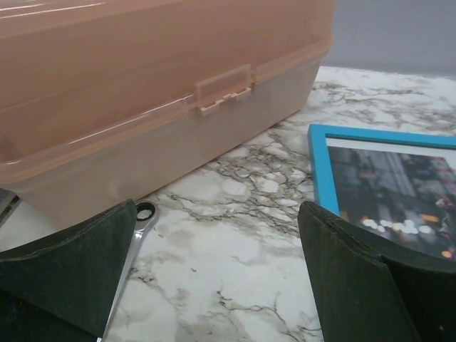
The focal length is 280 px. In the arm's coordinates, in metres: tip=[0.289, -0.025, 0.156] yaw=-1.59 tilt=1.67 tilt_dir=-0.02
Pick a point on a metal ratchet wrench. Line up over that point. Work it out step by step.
Metal ratchet wrench: at (146, 208)
Spot straight below the gripper: (219, 308)
Error right in the image ≈ -0.086 m
Error up in the image ≈ 0.107 m
Image right, in the arm's axes = (cos(yaw), sin(yaw)) = (cos(-1.59), sin(-1.59)) = (-0.019, -1.000)
Image up, in the arm's axes = (-sin(yaw), cos(yaw)) = (1.000, -0.019)
Move = error right × image right + error up × image up = -0.086 × (-0.019, -1.000) + 0.107 × (1.000, -0.019) = (0.109, 0.084) m
Target = tip + move = (0.289, -0.025) + (0.109, 0.084) = (0.398, 0.059) m
Length of the move = √(0.109² + 0.084²) = 0.138 m
Already lined up (within 0.02 m)? 0.138 ≥ 0.02, so no
